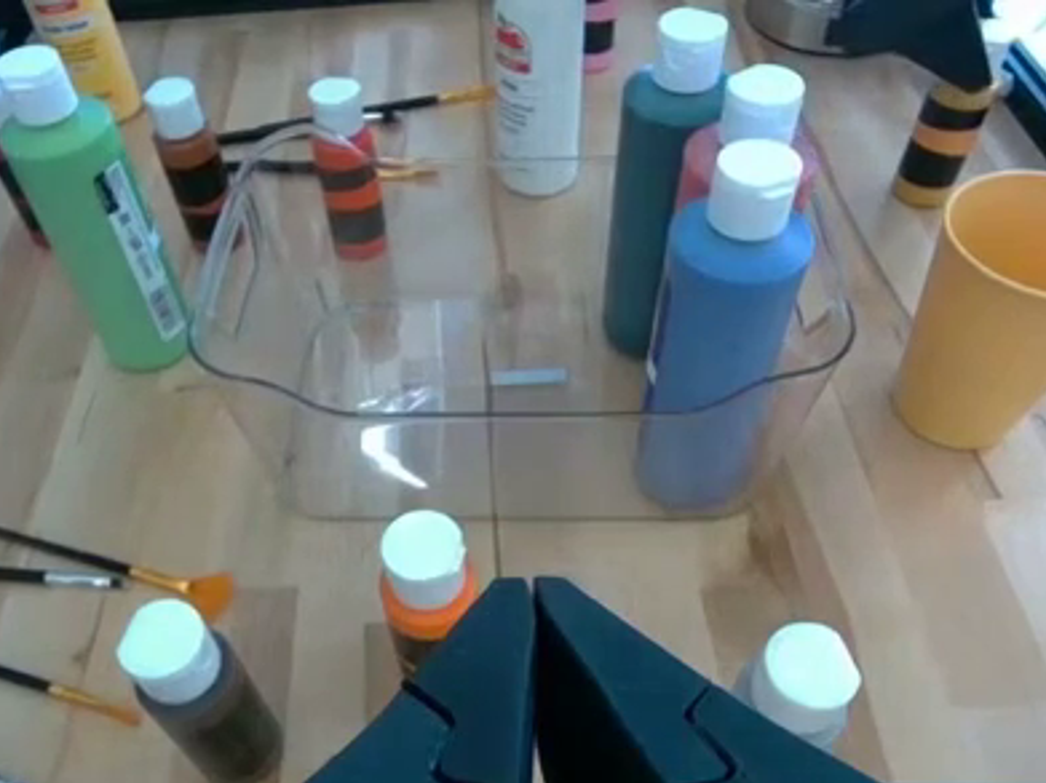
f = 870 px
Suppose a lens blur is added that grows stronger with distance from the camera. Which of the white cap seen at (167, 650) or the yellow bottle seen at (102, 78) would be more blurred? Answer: the yellow bottle
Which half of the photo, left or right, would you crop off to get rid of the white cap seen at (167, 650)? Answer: left
